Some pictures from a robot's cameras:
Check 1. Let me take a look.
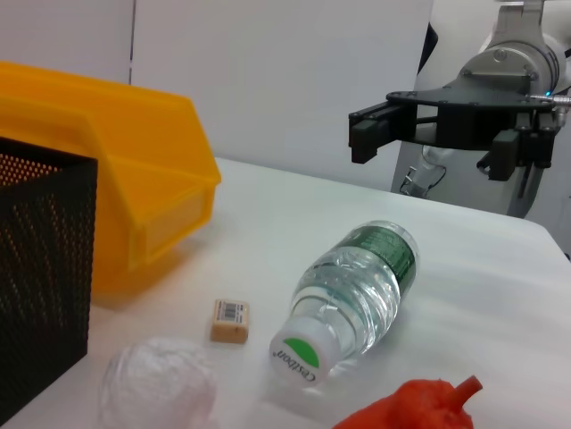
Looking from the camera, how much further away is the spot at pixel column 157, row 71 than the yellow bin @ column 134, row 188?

Around 338 mm.

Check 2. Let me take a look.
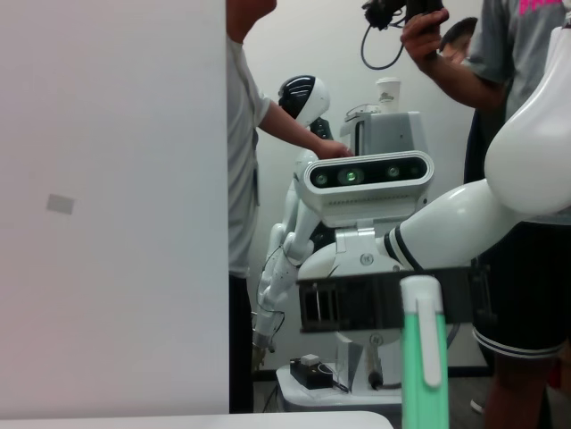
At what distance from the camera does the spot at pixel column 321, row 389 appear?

Around 2069 mm.

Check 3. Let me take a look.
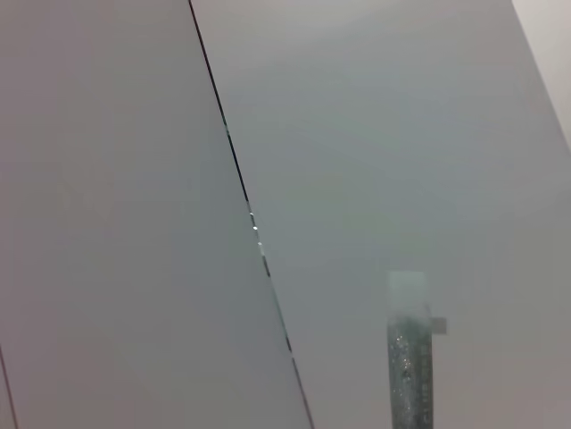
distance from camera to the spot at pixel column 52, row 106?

Around 536 mm.

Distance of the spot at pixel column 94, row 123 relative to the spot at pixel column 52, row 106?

Around 50 mm.

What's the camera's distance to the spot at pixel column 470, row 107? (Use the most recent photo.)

Around 653 mm.

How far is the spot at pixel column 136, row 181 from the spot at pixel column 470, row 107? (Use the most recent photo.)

Around 399 mm.

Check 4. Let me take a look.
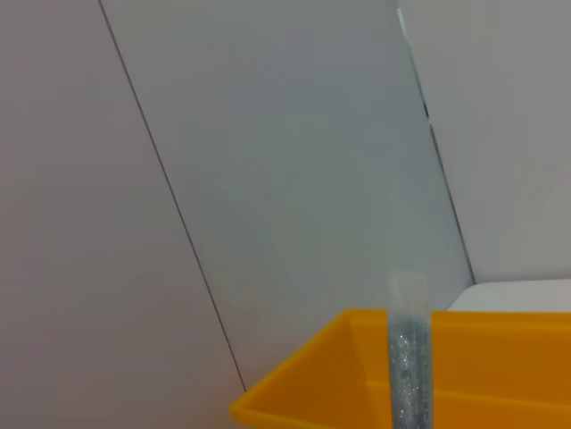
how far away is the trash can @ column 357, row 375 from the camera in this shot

Around 434 mm.

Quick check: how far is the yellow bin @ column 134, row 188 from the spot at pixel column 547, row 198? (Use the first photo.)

Around 1755 mm.

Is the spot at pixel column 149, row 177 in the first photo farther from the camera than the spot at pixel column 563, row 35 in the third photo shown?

No.

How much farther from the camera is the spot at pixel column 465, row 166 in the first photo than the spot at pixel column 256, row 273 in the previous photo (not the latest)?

1424 mm.

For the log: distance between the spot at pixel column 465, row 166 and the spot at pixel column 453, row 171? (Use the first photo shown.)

Around 49 mm.

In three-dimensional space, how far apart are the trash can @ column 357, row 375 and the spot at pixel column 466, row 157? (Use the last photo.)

Around 368 mm.

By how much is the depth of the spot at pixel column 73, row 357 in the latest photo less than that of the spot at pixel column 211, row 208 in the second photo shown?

354 mm.

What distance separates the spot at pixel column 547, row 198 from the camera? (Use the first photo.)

Around 1875 mm.

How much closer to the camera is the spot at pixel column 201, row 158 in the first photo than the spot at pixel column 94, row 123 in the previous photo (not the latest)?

131 mm.

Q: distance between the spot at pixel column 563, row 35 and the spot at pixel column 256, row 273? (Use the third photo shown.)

Around 1858 mm.

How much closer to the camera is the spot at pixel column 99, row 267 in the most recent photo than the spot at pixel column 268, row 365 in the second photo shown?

2002 mm.

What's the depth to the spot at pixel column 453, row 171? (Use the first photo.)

Around 2198 mm.

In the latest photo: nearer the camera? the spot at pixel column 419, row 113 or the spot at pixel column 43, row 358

The spot at pixel column 43, row 358.

